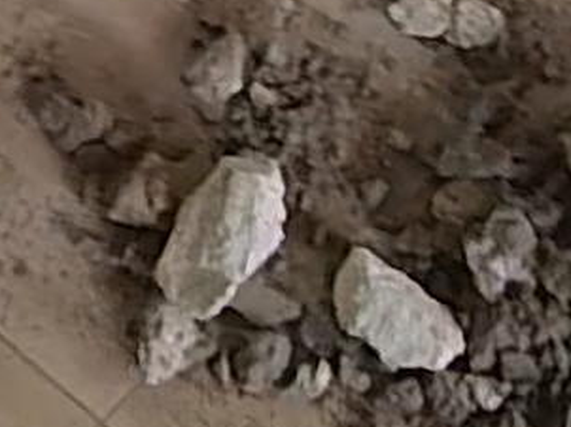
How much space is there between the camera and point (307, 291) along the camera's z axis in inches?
22.71

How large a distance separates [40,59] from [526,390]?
1.056 ft

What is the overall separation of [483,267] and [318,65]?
161 millimetres

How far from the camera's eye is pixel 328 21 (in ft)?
2.136

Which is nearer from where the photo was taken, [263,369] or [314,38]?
[263,369]

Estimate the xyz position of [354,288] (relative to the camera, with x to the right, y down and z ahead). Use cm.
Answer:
(3.3, 3.6, 55.0)

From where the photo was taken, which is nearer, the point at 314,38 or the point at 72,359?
the point at 72,359

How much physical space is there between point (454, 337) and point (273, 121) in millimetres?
156

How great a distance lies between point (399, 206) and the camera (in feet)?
1.943

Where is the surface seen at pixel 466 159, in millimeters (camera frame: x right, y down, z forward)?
(90, -27, 581)

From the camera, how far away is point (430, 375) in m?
0.546

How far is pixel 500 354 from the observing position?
540mm

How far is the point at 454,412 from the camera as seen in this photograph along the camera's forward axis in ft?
1.773

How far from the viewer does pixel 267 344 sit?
55.2 centimetres

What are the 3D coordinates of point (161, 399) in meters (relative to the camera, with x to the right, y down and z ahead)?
(-0.060, 0.090, 0.555)

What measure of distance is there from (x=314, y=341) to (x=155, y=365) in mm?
78

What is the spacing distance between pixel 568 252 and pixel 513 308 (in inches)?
1.51

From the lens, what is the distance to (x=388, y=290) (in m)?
0.545

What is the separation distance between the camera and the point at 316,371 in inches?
21.75

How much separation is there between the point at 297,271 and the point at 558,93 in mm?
169

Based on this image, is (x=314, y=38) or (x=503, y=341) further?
(x=314, y=38)
